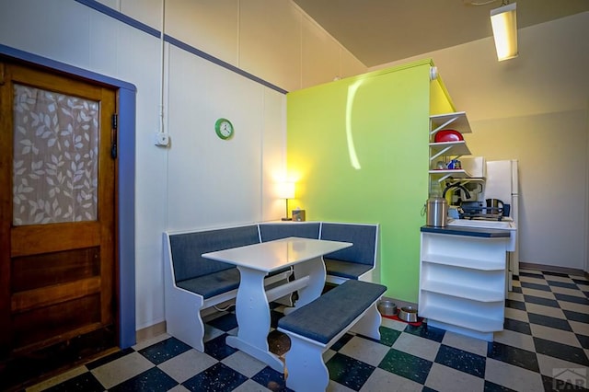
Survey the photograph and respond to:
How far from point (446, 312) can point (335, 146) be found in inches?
86.9

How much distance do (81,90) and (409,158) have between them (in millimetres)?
3069

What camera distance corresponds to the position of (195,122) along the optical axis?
2805 millimetres

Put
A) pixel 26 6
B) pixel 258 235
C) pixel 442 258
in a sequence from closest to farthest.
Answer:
pixel 26 6 < pixel 442 258 < pixel 258 235

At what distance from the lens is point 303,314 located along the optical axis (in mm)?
1812

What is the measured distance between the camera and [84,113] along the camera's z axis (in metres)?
2.11

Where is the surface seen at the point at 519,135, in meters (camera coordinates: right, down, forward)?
(3.87, -1.04, 4.68)

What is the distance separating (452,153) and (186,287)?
3.46m

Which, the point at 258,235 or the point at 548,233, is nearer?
the point at 258,235

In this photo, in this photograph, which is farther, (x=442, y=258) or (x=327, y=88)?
(x=327, y=88)

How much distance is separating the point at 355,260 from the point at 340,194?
86 centimetres

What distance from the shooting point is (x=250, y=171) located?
343 centimetres

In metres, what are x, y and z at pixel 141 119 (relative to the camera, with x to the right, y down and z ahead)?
(-1.34, -0.67, 2.37)

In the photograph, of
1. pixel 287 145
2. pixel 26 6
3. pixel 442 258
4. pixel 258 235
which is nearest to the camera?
pixel 26 6

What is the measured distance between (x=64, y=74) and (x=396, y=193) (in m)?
3.16

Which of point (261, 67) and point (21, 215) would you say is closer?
point (21, 215)

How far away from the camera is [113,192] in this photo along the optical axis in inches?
89.2

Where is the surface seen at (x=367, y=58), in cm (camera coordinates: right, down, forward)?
(149, -281, 554)

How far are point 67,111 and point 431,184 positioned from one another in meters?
3.42

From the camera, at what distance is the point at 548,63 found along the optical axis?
13.4ft

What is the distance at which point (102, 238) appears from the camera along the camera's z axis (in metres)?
2.21

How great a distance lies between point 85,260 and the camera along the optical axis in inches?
83.8

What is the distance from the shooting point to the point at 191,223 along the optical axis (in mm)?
2791
